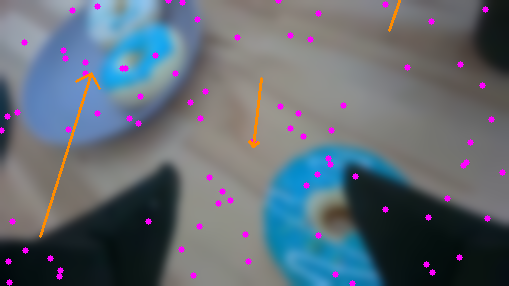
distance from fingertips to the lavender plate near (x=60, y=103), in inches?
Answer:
10.6 inches
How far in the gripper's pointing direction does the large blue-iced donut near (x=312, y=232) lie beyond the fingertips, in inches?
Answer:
1.1 inches
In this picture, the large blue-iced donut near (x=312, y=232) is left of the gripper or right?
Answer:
right
